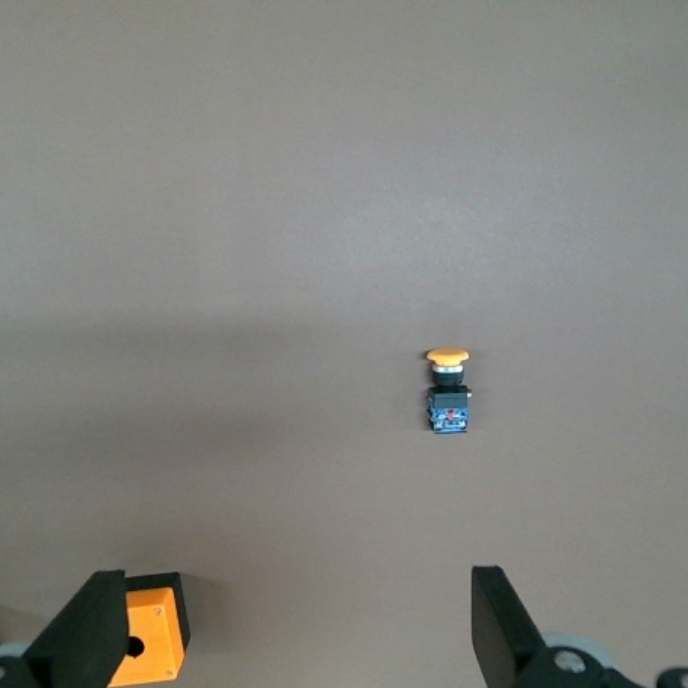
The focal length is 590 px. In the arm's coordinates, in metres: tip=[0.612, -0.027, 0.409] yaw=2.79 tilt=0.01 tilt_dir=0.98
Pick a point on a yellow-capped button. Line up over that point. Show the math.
Yellow-capped button: at (443, 356)
Where the gripper would land: (323, 373)
Gap right in the picture ≈ 0.112 m
Gap up in the picture ≈ 0.019 m
Picture right, in the arm's axes = (cos(yaw), sin(yaw)) = (cos(2.79), sin(2.79)) = (-0.939, 0.344)
Picture up, in the arm's axes = (-sin(yaw), cos(yaw)) = (-0.344, -0.939)
Move = gap right × picture right + gap up × picture up = 0.112 × (-0.939, 0.344) + 0.019 × (-0.344, -0.939) = (-0.112, 0.021) m
Goal = tip + move = (0.612, -0.027) + (-0.112, 0.021) = (0.500, -0.006) m
Distance to move = √((-0.112)² + 0.021²) = 0.114 m
Lined up before the move (within 0.02 m)? 0.114 ≥ 0.02, so no
